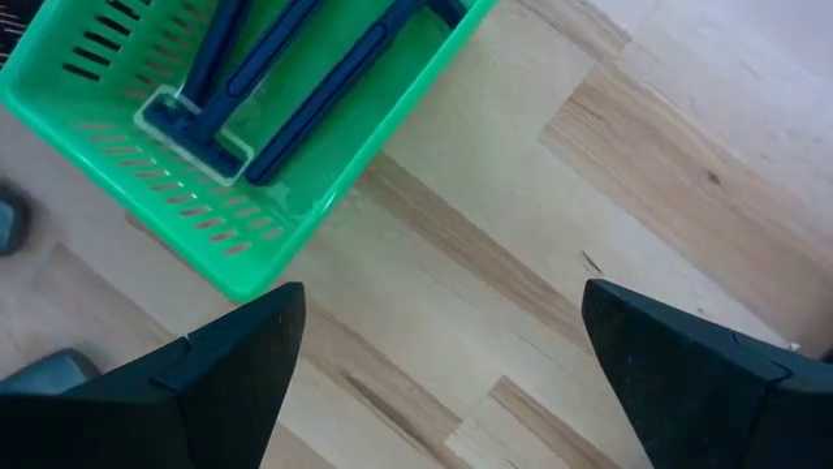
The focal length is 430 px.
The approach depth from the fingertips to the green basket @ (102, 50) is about 7 cm.
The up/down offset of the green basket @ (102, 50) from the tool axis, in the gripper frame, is 6 cm up.
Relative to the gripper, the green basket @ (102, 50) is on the left.
